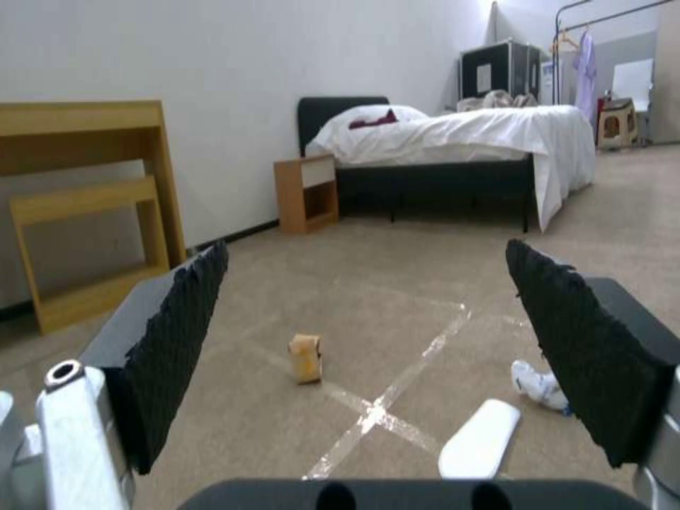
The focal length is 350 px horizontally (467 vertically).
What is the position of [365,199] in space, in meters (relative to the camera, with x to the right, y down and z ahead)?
(0.214, -0.368, 3.089)

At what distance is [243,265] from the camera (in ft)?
7.12

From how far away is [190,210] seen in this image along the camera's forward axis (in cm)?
251.8

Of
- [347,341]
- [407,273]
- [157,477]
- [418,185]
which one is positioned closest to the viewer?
[157,477]

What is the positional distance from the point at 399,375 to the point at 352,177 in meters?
2.03

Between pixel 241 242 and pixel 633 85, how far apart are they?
5.24m

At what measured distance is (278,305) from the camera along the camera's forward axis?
1574mm

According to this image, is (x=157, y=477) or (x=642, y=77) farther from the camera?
(x=642, y=77)

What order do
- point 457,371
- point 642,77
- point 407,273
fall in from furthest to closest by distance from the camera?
point 642,77, point 407,273, point 457,371

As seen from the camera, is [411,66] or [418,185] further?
[411,66]

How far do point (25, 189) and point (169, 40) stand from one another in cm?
111.7

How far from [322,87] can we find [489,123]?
1.80m

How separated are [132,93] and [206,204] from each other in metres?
0.71

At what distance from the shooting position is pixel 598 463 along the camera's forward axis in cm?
67.8

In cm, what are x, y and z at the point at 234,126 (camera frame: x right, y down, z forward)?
(-85.4, -76.4, 273.9)

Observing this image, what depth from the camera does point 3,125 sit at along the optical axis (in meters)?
1.49

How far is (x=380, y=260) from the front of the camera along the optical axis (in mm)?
1939

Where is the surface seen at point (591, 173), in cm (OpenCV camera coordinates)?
(215.7, -52.4, 296.2)

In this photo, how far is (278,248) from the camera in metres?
2.44

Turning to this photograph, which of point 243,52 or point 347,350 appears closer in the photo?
point 347,350

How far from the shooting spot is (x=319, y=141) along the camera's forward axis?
10.059 ft

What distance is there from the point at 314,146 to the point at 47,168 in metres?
1.89

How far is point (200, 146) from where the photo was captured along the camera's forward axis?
2551 millimetres
